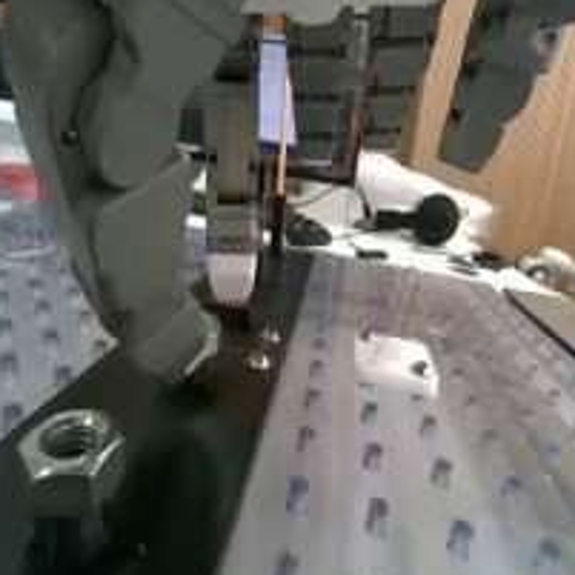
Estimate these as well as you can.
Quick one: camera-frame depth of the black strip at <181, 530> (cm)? 9.3 cm
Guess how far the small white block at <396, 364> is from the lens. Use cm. 18.4 cm
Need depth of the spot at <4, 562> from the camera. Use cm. 8.1 cm
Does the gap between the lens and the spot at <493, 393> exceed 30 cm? no
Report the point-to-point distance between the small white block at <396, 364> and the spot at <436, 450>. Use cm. 4.3 cm
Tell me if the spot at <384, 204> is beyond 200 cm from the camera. no
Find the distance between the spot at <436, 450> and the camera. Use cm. 14.5 cm
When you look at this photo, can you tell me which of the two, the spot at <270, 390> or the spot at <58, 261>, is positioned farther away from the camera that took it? the spot at <58, 261>
